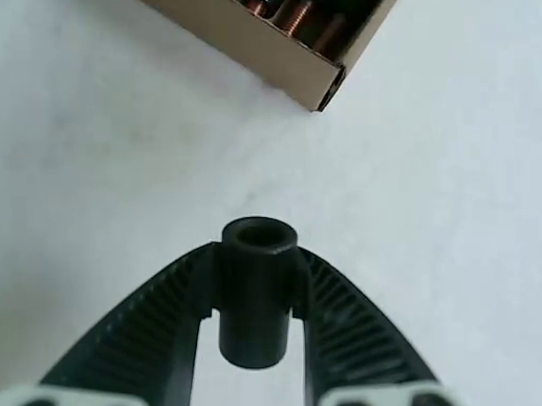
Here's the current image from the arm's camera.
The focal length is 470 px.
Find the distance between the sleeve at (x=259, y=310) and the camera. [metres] Approximately 0.129 metres
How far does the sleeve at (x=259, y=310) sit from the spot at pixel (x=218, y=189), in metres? Approximately 0.103 metres
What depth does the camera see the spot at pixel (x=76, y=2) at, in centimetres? Approximately 22.6 centimetres
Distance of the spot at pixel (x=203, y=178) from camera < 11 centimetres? No
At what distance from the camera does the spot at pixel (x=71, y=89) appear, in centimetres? Approximately 22.2 centimetres
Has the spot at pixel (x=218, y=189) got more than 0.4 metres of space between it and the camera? No
